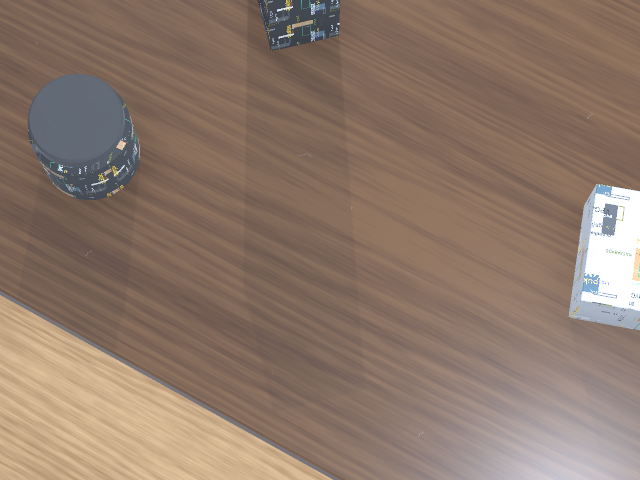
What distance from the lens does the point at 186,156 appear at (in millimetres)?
1248

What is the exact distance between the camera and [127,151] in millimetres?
1186

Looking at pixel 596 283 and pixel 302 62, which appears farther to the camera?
pixel 302 62

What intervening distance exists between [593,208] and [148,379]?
106.1 cm

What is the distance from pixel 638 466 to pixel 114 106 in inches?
20.92

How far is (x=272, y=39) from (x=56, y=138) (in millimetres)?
224

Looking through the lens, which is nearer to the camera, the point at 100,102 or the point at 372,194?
the point at 100,102

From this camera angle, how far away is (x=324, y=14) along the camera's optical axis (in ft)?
4.04

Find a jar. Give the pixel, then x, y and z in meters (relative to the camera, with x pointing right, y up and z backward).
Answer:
(83,136), at (-0.195, 0.085, -1.152)

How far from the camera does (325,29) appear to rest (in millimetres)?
1261

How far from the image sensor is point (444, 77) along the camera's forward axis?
1270 mm

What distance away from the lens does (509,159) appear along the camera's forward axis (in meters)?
1.25

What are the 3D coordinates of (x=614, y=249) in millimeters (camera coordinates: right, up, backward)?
(245, -8, -1160)

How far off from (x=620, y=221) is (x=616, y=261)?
3.5cm

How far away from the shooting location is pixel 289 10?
3.957 ft

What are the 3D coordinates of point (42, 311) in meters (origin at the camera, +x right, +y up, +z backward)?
(-0.240, -0.062, -1.207)

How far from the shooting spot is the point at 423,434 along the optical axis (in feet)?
3.86

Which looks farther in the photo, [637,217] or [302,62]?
[302,62]
